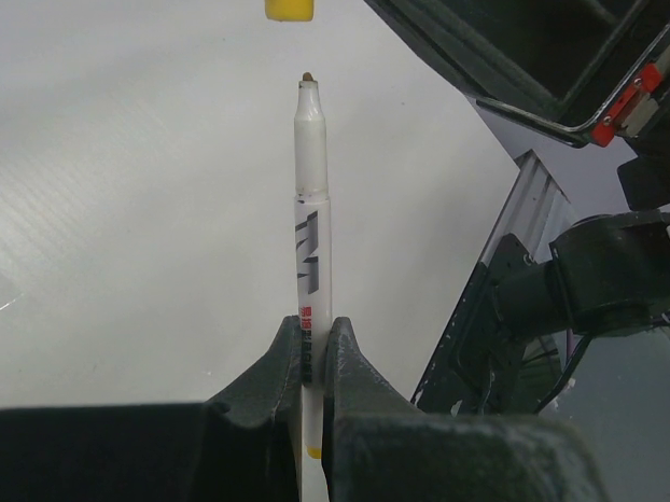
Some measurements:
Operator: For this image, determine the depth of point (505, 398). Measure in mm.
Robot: About 361 millimetres
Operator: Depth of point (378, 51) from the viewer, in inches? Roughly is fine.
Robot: About 18 inches
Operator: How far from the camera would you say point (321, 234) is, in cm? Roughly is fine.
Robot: About 11 centimetres
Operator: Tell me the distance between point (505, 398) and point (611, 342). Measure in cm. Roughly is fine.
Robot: About 26 centimetres
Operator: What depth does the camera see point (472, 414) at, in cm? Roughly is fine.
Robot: About 34 centimetres
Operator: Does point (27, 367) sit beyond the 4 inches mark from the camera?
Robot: Yes
